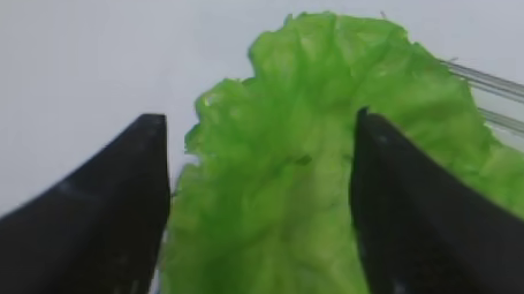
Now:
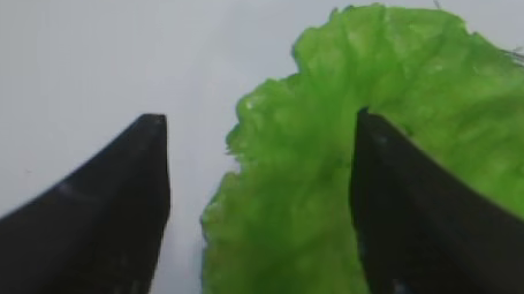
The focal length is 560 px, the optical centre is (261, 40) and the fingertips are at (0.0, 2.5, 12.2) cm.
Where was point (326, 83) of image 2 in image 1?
[279, 84]
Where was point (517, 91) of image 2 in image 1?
[451, 98]
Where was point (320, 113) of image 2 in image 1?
[273, 112]
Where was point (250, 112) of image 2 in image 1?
[208, 109]
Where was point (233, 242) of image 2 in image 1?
[189, 231]
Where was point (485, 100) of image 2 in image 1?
[422, 105]
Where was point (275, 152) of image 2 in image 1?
[231, 147]
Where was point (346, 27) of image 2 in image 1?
[299, 32]
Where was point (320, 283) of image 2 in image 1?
[266, 272]
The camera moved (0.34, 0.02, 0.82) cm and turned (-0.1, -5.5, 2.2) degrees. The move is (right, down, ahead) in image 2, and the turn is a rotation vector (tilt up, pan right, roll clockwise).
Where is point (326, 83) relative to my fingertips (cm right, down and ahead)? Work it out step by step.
Match in image 1: (279, 84)
Lens distortion: small
With the camera's turn undone = (279, 84) rotated by (0.1, 5.5, -2.2) degrees = (335, 82)
Parallax in x = 335 - 326 = 9 px, too small to triangulate
Depth ~ 14.2 cm
Right of the camera = (x - centre x) * depth / focal length = (326 - 261) * 14.2 / 560 = 1.6 cm
Down from the camera = (y - centre y) * depth / focal length = (83 - 40) * 14.2 / 560 = 1.1 cm
From the fingertips = (right, down, depth) - fingertips = (1.6, 1.1, 14.2) - (0.0, 2.5, 12.2) = (1.6, -1.4, 2.0) cm
If I closed now, would that point be between the fingertips? no
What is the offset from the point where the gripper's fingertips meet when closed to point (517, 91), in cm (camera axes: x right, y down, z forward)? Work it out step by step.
Match in image 1: (451, 98)
Lens distortion: small
With the camera's turn undone = (451, 98) rotated by (0.1, 5.5, -2.2) degrees = (515, 91)
Parallax in x = 515 - 517 = -2 px, too small to triangulate
Depth ~ 15.5 cm
Right of the camera = (x - centre x) * depth / focal length = (517 - 261) * 15.5 / 560 = 7.1 cm
Down from the camera = (y - centre y) * depth / focal length = (91 - 40) * 15.5 / 560 = 1.4 cm
From the fingertips = (right, down, depth) - fingertips = (7.1, 1.4, 15.5) - (0.0, 2.5, 12.2) = (7.1, -1.1, 3.3) cm
If I closed now, would that point be between the fingertips? no
